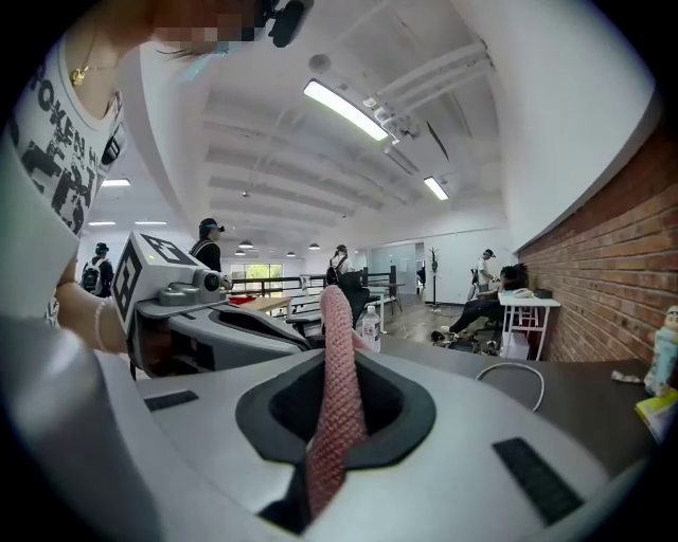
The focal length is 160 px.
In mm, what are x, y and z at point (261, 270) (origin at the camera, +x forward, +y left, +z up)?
(5066, 2730, -65)

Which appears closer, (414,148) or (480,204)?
(414,148)

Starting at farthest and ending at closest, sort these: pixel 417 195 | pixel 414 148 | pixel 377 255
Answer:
pixel 377 255, pixel 417 195, pixel 414 148

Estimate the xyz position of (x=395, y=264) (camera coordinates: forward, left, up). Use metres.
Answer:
(5.513, -1.926, 0.159)

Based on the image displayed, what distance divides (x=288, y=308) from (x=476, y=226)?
4988mm

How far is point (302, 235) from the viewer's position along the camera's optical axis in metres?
5.72

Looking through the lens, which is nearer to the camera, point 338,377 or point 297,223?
point 338,377

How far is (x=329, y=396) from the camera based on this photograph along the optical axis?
0.229ft

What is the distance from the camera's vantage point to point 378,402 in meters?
0.06

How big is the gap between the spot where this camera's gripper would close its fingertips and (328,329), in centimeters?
1.5

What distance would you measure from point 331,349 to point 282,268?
18.406 feet

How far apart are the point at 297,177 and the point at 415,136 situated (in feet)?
9.27

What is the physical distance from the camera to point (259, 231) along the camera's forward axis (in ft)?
17.71

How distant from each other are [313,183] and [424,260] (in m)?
4.08

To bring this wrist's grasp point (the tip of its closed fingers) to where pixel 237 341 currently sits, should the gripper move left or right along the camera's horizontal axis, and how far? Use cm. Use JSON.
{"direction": "left", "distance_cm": 5.2}

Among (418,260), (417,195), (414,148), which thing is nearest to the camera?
(414,148)

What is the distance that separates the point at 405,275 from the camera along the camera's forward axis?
5378 millimetres

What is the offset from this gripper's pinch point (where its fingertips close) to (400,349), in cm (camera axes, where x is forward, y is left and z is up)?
(52.2, -26.6, -30.3)

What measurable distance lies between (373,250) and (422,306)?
264.3 cm

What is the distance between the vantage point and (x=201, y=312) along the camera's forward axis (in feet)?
0.33

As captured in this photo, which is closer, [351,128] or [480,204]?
[351,128]

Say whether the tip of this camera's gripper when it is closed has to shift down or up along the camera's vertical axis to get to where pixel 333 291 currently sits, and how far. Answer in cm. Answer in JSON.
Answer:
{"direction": "up", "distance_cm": 3.6}

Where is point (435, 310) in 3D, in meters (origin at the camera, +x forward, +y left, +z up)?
(3.969, -2.610, -1.170)

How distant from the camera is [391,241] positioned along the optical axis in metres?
5.48

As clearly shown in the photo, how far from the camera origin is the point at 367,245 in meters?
5.84

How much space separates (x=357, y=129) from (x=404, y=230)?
3.70m

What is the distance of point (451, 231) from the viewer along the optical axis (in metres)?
4.12
